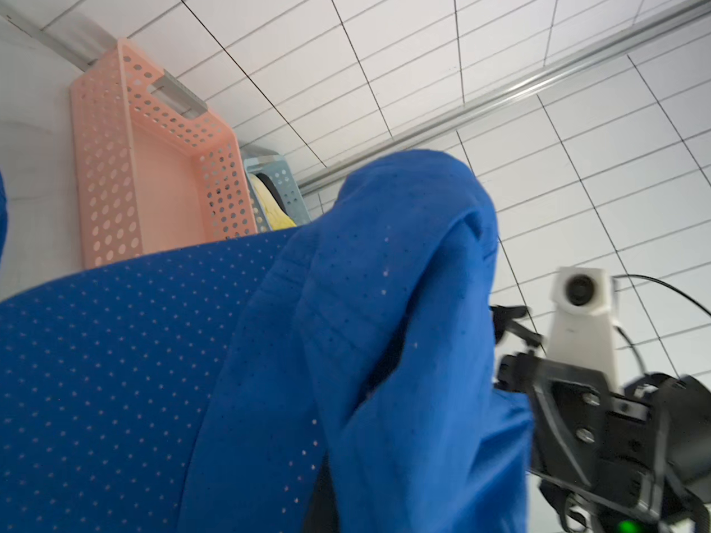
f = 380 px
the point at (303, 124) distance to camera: 0.691 meters
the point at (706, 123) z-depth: 0.655 meters
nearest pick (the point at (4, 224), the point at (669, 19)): The point at (4, 224)
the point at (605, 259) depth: 0.665 meters
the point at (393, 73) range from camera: 0.635 meters
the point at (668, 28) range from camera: 0.689 meters
